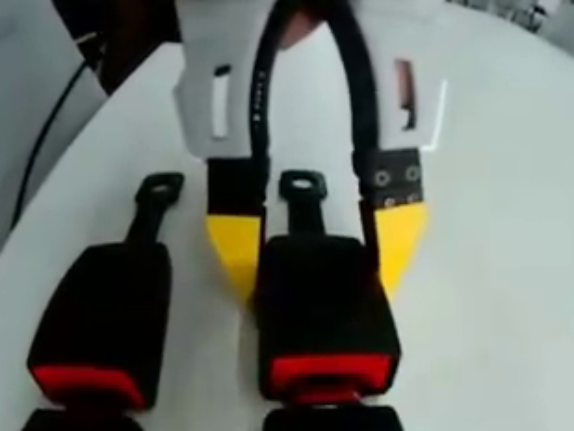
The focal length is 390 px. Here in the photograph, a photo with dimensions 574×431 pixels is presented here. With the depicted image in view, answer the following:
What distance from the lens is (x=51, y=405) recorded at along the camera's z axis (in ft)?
0.43

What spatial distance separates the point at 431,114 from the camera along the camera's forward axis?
13.8 cm

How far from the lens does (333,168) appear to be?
0.27 meters

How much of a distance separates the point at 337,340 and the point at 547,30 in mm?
1780

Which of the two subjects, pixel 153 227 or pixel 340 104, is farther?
pixel 340 104

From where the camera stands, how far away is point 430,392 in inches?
5.63

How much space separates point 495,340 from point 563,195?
7.73 inches

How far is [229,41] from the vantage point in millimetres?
121

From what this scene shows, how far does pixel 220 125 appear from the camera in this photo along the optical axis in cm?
13.9

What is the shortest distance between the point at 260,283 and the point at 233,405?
50mm

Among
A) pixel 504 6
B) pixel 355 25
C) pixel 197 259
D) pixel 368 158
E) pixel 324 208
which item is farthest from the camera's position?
pixel 504 6

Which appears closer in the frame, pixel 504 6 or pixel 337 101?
pixel 337 101

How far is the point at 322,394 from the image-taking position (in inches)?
5.09

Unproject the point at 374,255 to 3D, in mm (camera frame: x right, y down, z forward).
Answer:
(36, 16, 157)

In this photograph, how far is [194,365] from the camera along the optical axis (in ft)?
0.49

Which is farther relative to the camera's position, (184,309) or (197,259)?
(197,259)

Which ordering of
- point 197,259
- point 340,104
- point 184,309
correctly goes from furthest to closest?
point 340,104 > point 197,259 > point 184,309

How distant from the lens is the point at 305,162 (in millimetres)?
272

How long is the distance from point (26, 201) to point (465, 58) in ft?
2.13

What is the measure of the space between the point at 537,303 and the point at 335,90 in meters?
0.28

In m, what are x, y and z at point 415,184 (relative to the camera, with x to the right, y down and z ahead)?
(0.049, -0.013, 0.147)

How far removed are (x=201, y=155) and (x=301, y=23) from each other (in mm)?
64

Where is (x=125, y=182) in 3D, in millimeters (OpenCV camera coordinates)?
(-108, -26, 250)
